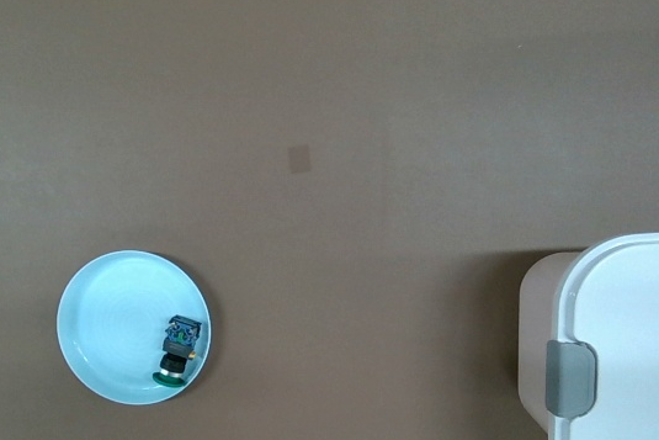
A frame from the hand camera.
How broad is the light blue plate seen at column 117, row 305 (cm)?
18.3

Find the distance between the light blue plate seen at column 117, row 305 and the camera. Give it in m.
0.571

